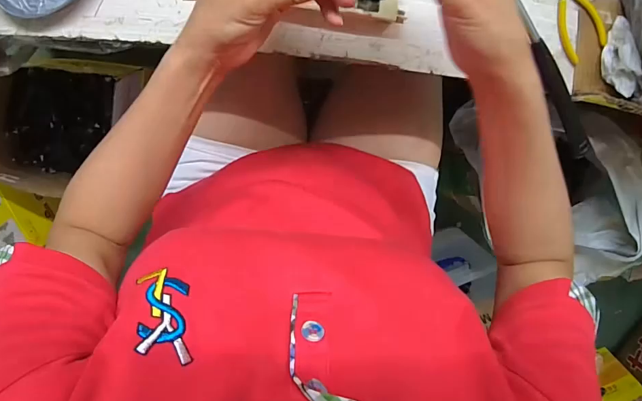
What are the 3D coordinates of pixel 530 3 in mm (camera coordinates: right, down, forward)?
(205, -174, 330)

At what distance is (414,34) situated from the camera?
1.087 feet

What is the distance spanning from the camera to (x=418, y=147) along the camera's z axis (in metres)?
0.480

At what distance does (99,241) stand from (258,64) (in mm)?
272

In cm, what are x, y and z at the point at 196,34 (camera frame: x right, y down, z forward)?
(-7.5, -10.0, 23.3)

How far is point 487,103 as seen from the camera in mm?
259

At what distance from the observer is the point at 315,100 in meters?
0.539

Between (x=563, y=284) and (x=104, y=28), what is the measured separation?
1.393 ft

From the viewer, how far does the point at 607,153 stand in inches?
19.12

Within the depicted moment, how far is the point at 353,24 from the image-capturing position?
0.323 m

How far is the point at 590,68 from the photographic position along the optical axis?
351 millimetres

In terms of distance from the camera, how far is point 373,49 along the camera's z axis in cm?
33.3

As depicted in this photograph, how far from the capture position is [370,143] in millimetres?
481

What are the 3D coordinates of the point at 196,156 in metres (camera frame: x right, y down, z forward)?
(-0.136, -0.046, 0.443)
